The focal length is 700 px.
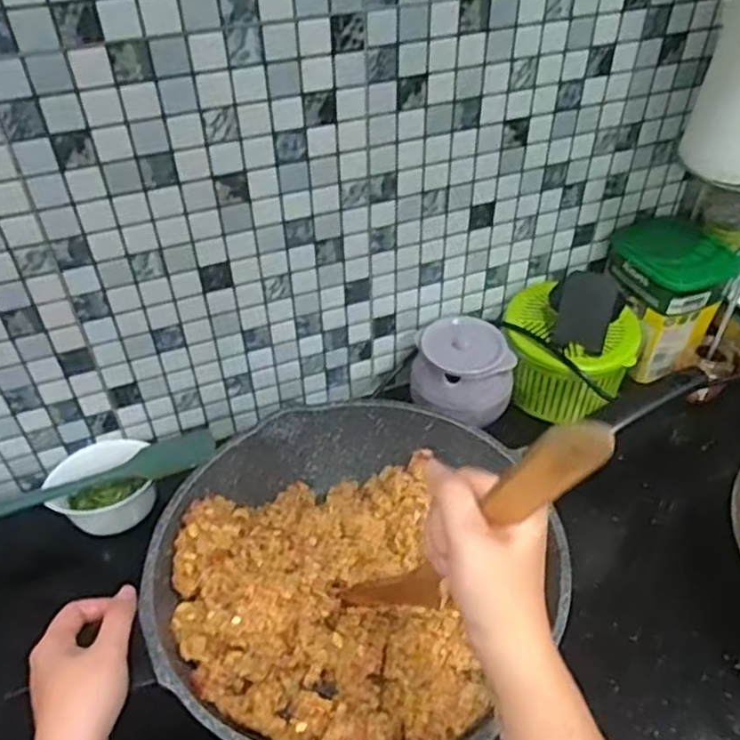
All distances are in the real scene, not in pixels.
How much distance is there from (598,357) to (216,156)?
462 mm

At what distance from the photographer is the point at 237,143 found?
2.079ft

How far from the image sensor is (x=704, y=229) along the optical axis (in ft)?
2.943

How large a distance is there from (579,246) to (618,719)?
54.3cm

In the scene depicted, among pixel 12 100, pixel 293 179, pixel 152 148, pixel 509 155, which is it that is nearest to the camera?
pixel 12 100

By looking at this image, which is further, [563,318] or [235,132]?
[563,318]

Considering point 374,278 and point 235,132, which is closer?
point 235,132

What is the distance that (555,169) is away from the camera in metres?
0.787

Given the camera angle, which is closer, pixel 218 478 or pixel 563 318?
pixel 218 478

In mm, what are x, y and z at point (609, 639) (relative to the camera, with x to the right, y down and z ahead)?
(233, 261, 661)

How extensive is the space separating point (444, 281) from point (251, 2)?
1.209 ft

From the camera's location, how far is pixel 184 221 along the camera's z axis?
0.662 meters

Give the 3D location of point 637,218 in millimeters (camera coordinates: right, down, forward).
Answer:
(338, -192, 883)

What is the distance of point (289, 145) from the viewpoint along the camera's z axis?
0.653 metres

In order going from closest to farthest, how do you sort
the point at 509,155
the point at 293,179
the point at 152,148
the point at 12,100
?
the point at 12,100 < the point at 152,148 < the point at 293,179 < the point at 509,155

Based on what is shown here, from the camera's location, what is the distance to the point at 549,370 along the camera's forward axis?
2.614ft

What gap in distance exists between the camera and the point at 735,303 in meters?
0.839

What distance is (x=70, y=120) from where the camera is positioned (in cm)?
57.2

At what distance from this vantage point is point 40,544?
2.710ft

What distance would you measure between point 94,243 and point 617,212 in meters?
0.600

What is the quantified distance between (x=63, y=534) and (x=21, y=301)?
0.316 meters

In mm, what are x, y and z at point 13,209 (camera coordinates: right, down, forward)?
(-294, -132, 599)

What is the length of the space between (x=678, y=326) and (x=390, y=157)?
0.427 m
